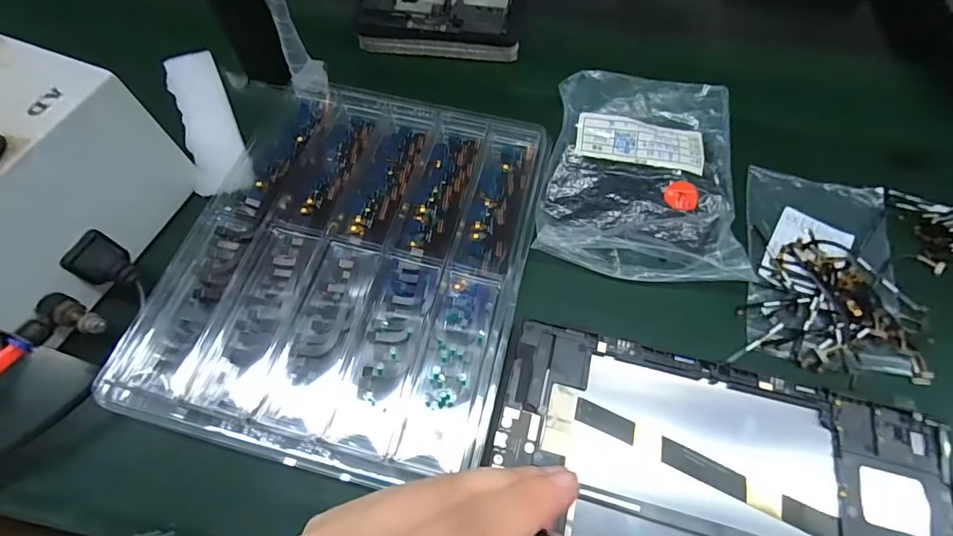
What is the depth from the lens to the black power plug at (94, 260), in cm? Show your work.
Opposite edges: (77, 241), (133, 282)
True size parallel to the image plane ≈ 4.6 cm
Apparent size = √((133 − 77)² + (282 − 241)²) = 69 px
Focal length ≈ 450 px
Distance from the camera = focal length × true size ÷ apparent size = 450 × 4.6 ÷ 69 = 30.0 cm
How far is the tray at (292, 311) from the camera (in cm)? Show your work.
Opposite edges: (124, 333), (489, 426)
True size parallel to the image plane ≈ 25.8 cm
Apparent size = √((489 − 124)² + (426 − 333)²) = 377 px
Distance from the camera = focal length × true size ÷ apparent size = 450 × 25.8 ÷ 377 = 30.8 cm
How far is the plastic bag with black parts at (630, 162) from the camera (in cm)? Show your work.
Opposite edges: (532, 246), (743, 247)
True size parallel to the image plane ≈ 16.1 cm
Apparent size = √((743 − 532)² + (247 − 246)²) = 211 px
Distance from the camera = focal length × true size ÷ apparent size = 450 × 16.1 ÷ 211 = 34.3 cm
